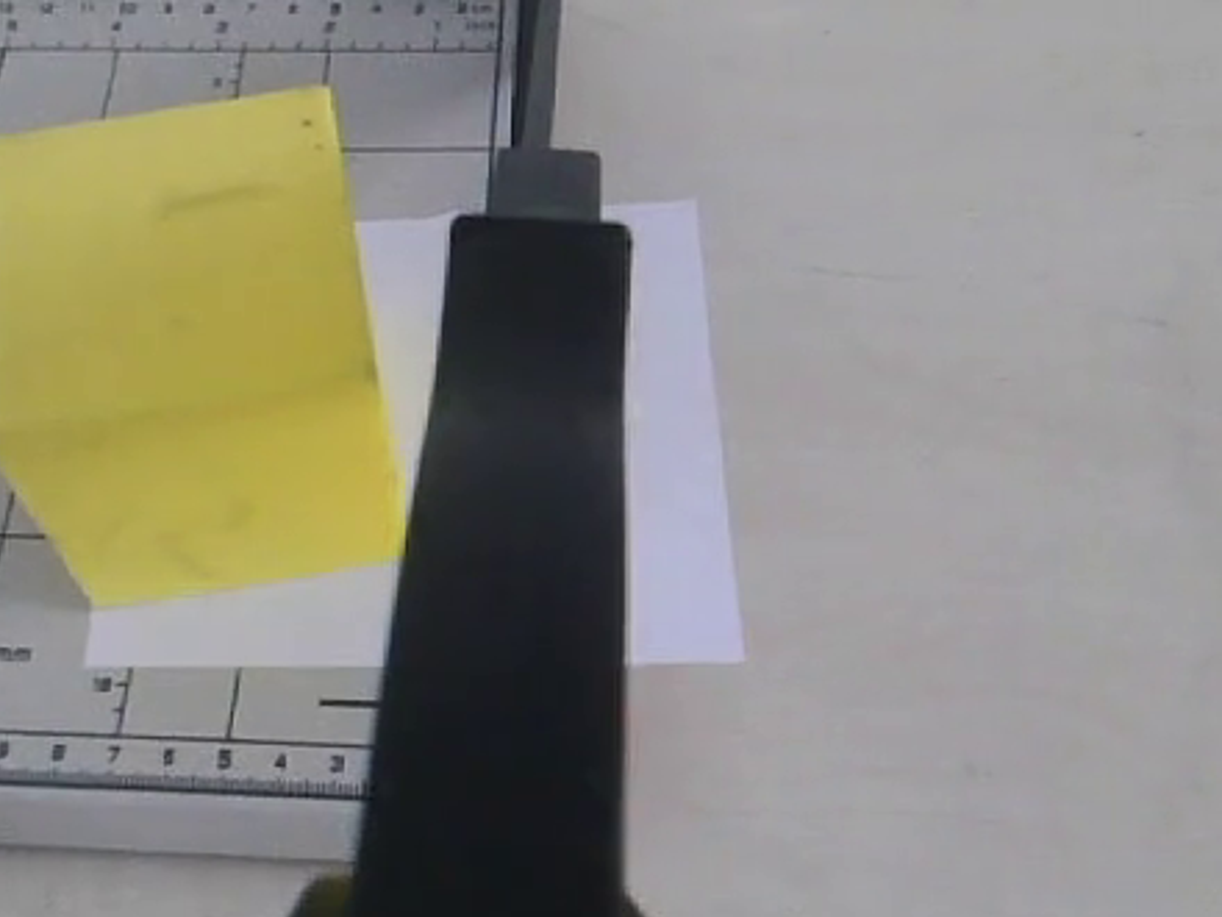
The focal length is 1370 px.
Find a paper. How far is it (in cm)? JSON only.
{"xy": [179, 387], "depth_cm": 20.6}
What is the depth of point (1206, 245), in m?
0.33
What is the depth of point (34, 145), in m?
0.23
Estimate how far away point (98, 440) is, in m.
0.21
